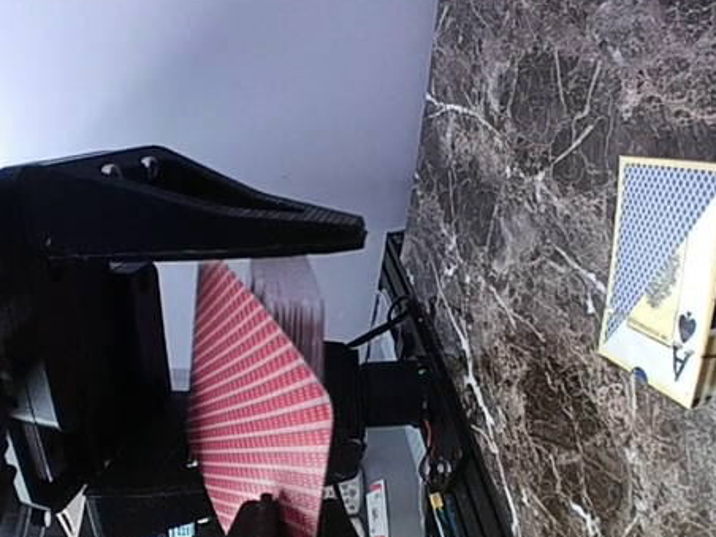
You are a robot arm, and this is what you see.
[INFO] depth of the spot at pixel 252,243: 12 cm
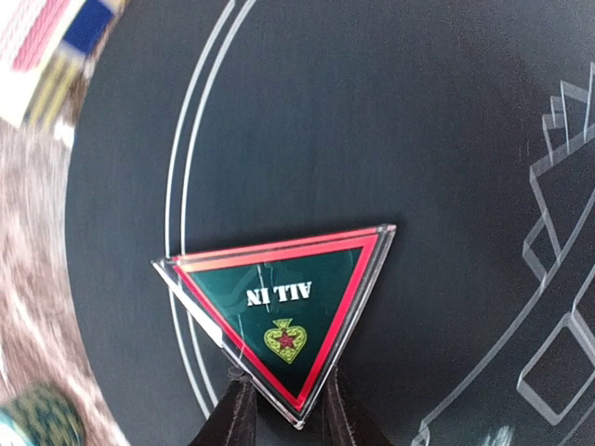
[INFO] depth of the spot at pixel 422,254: 9 cm
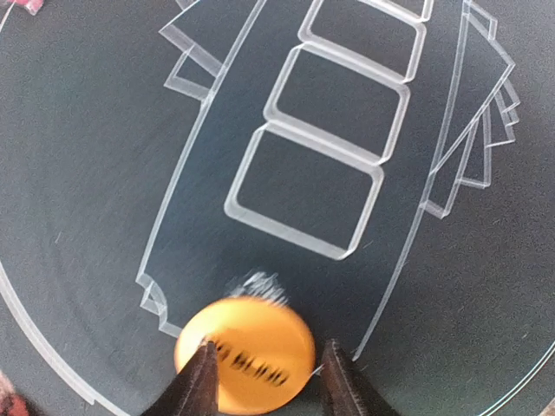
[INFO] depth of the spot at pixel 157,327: 10 cm
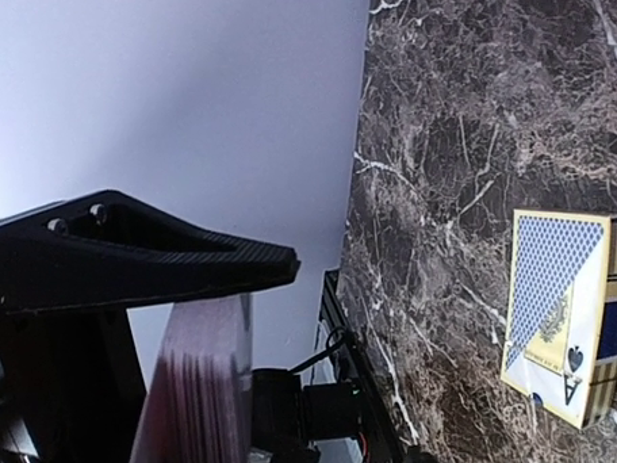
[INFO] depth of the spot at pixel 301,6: 48 cm
